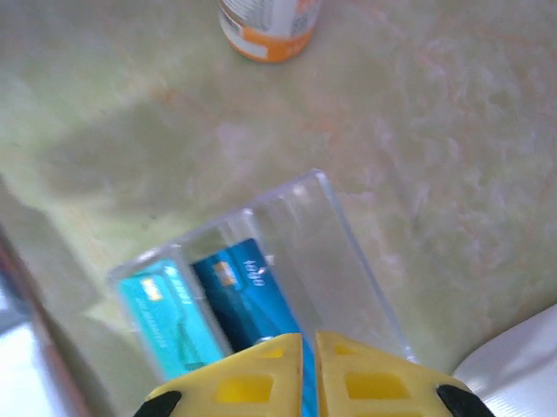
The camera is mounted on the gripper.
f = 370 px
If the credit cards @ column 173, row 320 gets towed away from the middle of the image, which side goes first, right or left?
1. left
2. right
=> 1.
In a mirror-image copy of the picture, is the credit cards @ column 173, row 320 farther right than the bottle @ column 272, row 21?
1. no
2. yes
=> 2.
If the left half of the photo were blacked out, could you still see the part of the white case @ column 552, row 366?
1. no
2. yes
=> 2.
